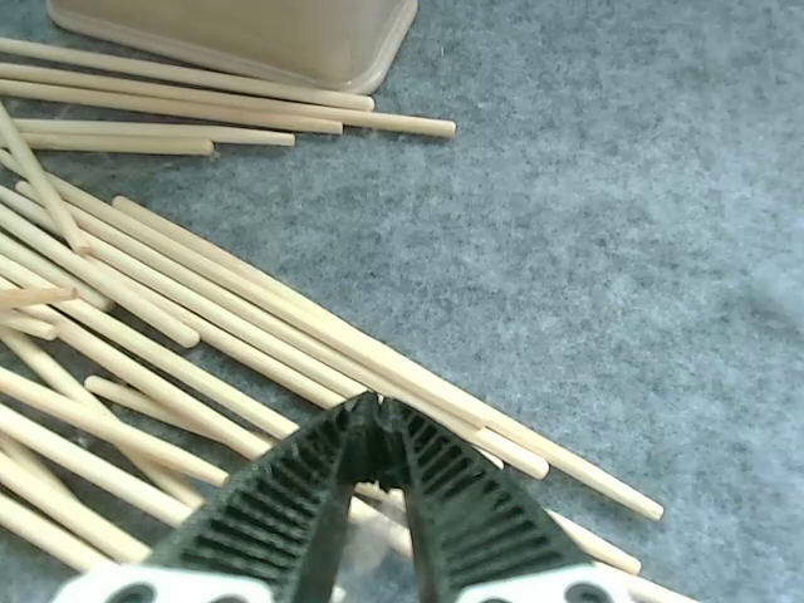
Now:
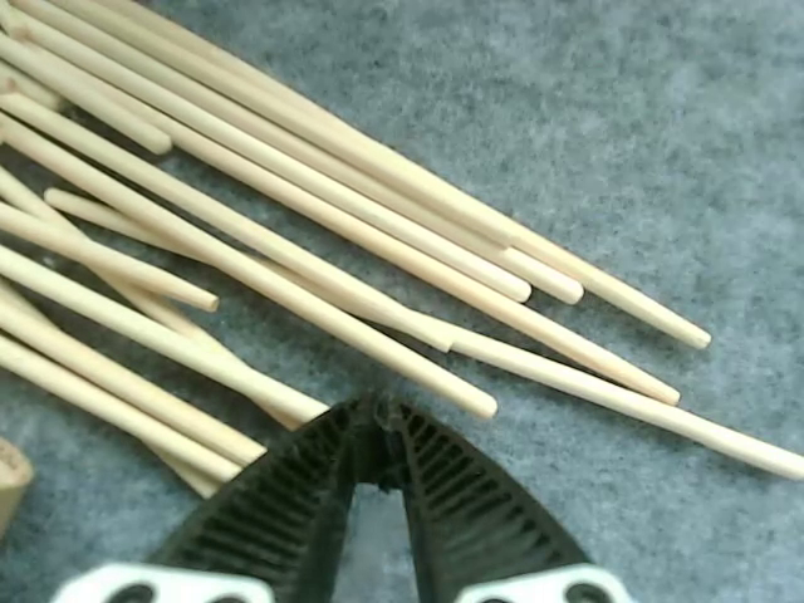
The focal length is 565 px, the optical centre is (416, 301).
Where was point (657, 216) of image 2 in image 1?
[609, 399]
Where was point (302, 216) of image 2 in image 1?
[305, 399]
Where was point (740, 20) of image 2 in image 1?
[661, 241]
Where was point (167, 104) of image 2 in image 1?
[199, 307]
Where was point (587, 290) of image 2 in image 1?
[552, 466]
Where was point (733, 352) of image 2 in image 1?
[685, 522]
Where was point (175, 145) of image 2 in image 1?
[201, 339]
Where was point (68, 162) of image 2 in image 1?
[110, 355]
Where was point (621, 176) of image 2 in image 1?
[575, 365]
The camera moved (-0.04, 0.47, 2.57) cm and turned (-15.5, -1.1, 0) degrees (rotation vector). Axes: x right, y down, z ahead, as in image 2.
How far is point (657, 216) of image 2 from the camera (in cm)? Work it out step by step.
Same point in image 1: (609, 399)
Lens distortion: small
Corrected for the turn = (609, 399) rotated by (15.5, 1.1, 0) degrees = (619, 245)
Parallax in x = 619 - 657 = -38 px
Pixels from centre = 619 - 416 = 203 px
Depth = (focal length × move right - pixels from centre × move ahead) / parallax = (565 × (-0.04) - 203 × 2.57) / (-38) = (-22.6 - 521.71) / (-38) = -544.31 / (-38) = 14.3 cm
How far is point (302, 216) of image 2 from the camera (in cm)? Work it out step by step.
Same point in image 1: (305, 399)
Lens distortion: small
Corrected for the turn = (305, 399) rotated by (15.5, 1.1, 0) degrees = (317, 245)
Parallax in y = 245 - 216 = 29 px
Pixels from centre = 245 - 301 = -56 px
Depth = (focal length × move down - pixels from centre × move ahead) / parallax = (565 × 0.47 - (-56) × 2.57) / 29 = (265.55 - (-143.92)) / 29 = 409.47 / 29 = 14.1 cm
